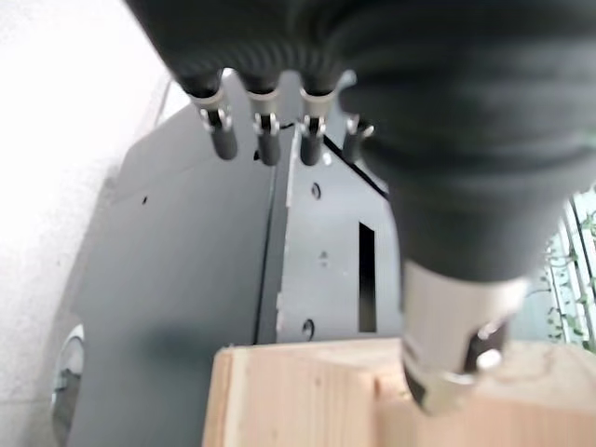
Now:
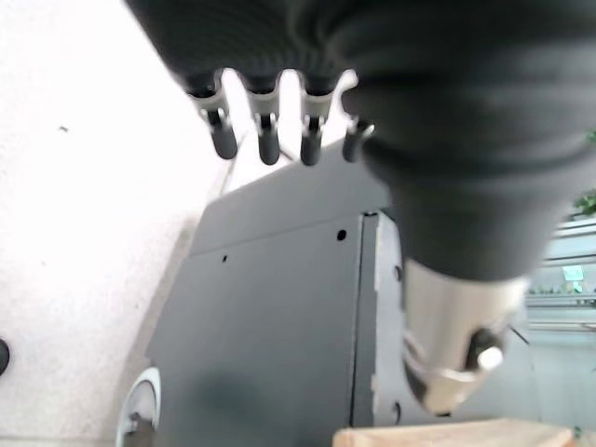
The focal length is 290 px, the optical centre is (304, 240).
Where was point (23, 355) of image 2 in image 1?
out of view
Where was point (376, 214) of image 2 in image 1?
[293, 124]
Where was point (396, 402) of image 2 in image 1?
[308, 319]
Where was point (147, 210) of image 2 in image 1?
[58, 155]
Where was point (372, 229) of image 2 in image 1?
[288, 142]
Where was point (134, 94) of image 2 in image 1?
[28, 15]
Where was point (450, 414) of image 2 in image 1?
[375, 333]
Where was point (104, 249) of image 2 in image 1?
[9, 200]
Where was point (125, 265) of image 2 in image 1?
[38, 218]
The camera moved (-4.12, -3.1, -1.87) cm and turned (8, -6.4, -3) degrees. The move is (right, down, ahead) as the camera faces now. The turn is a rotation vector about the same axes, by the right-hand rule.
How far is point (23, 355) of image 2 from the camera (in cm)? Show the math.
In image 1: out of view, so can't triangulate
Estimated depth: about 37.9 cm
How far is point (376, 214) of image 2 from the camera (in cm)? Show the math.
In image 1: (293, 124)
Lens distortion: small
Corrected for the turn = (293, 124) rotated by (-8, 6.4, 3) degrees = (330, 169)
Disparity in x = 330 - 376 = -46 px
Pixels from centre = 330 - 304 = 26 px
Depth = (focal length * move right - pixels from centre * move ahead) / disparity = (290 * (-4.12) - 26 * (-1.87)) / (-46) = (-1194.8 - (-48.62)) / (-46) = -1146.18 / (-46) = 24.9 cm
